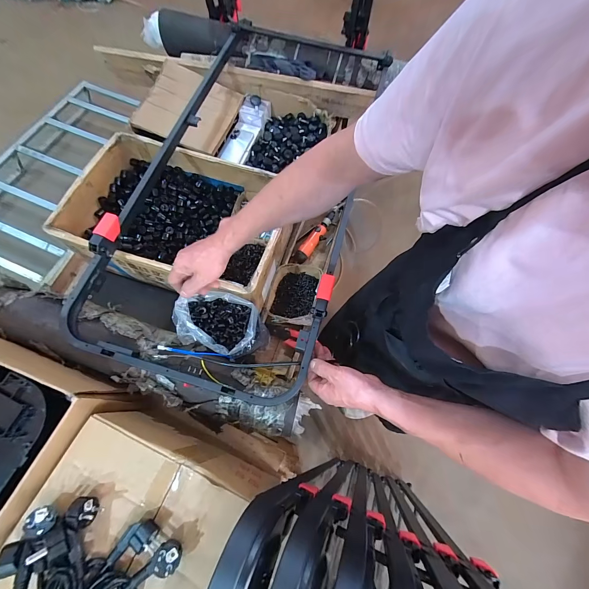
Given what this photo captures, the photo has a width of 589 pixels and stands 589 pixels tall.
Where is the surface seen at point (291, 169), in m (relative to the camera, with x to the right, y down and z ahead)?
(-0.005, -0.187, 0.427)

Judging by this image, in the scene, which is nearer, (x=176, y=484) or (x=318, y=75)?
(x=176, y=484)

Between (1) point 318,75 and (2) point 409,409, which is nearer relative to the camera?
(2) point 409,409

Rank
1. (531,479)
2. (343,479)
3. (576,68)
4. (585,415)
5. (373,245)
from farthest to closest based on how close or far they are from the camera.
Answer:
(373,245)
(343,479)
(531,479)
(585,415)
(576,68)

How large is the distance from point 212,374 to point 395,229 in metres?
1.355

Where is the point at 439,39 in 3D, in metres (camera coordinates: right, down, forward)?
(0.130, -0.230, 0.258)

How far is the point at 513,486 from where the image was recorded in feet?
1.193

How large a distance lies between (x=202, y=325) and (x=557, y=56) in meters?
0.624

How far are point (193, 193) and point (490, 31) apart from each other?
780 mm

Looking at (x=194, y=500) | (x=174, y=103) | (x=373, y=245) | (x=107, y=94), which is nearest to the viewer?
(x=194, y=500)

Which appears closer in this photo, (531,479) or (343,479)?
(531,479)

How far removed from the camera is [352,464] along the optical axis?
1.159 metres

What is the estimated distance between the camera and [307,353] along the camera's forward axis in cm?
54.1

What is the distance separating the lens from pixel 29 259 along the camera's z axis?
1.673 metres

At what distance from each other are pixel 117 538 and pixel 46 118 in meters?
2.478

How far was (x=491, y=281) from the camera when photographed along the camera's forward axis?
0.972 feet

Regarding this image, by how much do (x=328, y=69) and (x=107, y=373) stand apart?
107.3 centimetres

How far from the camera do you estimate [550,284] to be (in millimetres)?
249

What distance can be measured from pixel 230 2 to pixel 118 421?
4.881 ft

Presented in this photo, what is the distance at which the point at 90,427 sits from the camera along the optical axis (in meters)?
0.454

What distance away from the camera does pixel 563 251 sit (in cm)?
23.0

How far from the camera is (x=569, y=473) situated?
1.074ft

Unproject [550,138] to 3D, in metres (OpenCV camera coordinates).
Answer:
(0.181, -0.110, 0.202)
